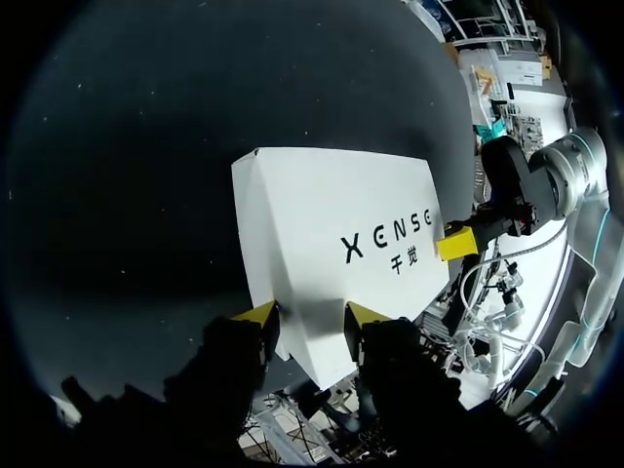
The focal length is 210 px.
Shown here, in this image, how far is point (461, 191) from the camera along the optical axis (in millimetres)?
390

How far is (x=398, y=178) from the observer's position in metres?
0.156

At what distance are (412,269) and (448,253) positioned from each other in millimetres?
46

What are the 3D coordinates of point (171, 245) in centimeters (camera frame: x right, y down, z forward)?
(-9.3, 1.0, 11.1)

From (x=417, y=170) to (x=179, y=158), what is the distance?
20.0 centimetres

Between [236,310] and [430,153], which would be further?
[430,153]

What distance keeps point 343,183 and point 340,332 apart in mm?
93

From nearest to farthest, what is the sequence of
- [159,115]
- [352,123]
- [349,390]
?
[159,115] → [352,123] → [349,390]

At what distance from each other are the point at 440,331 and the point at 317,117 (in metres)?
1.931

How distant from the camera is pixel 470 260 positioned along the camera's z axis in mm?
933

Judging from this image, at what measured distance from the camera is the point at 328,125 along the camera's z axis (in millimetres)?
160

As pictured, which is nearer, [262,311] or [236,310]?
[262,311]

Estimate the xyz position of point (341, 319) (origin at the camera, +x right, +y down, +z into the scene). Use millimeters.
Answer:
(17, 55, 117)

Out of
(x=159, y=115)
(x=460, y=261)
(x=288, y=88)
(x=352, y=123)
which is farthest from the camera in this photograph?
(x=460, y=261)

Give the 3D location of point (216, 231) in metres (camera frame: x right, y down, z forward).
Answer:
(-0.065, 0.001, 0.128)

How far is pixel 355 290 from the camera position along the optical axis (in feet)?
0.405

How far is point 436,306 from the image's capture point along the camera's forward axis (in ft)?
3.950

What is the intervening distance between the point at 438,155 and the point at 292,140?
0.276 meters

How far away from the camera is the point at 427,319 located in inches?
60.43

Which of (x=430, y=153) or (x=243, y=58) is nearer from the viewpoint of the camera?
(x=243, y=58)

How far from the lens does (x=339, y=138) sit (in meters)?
0.170

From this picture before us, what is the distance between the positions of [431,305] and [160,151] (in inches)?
62.55

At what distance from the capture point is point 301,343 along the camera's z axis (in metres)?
0.107
